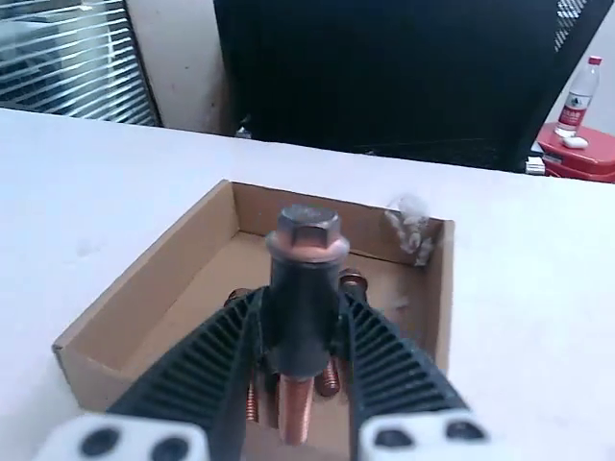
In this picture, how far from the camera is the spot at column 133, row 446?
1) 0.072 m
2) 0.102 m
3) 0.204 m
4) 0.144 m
1
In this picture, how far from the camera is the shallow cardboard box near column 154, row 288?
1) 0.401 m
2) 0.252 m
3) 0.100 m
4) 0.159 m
2
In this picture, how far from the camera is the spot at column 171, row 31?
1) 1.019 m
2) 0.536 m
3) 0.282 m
1
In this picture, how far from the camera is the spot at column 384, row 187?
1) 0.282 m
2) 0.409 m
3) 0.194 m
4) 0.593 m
2
